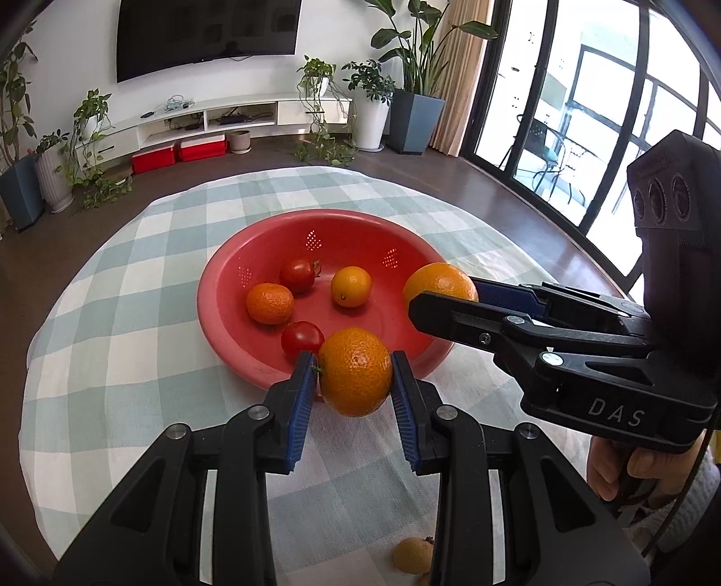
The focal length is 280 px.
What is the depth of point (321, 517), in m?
0.13
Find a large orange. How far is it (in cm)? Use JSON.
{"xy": [354, 361], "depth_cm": 10.4}
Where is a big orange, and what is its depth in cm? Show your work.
Pixel: (269, 302)
Opposite edges: (245, 304), (294, 304)
Size in pixels = 294 − 245 = 49 px
Real size ≈ 3.9 cm
Distance = focal length × real size ÷ size in pixels = 280 × 3.9 ÷ 49 = 22.3 cm
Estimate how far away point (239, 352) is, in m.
0.15
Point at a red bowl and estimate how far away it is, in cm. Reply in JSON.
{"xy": [339, 239], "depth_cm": 27.4}
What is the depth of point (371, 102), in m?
1.69
